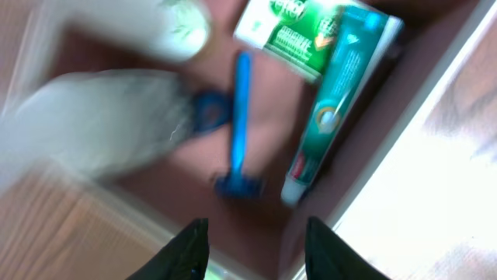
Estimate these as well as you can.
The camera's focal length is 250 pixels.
1. If this image were rotated 180 degrees, which side of the teal tube at pixel (x=363, y=24) would the gripper be on, left or right?
right
2. Which way, rightward or leftward in the camera's view, must the blue ridged handle at pixel (x=244, y=63) be slid to knock into the teal tube at pixel (x=363, y=24)?
rightward
